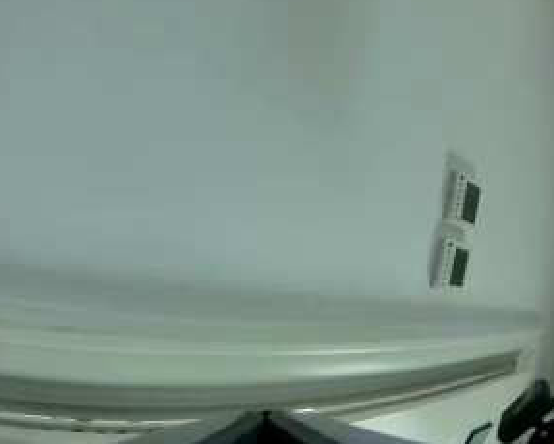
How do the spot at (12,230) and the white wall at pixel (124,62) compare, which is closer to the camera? the spot at (12,230)
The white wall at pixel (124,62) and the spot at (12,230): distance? 19.1 centimeters
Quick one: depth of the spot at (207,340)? 27.5 centimeters
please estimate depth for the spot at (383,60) 37.8 centimeters
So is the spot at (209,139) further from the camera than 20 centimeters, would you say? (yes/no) yes
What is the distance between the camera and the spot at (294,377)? 31.9 centimeters
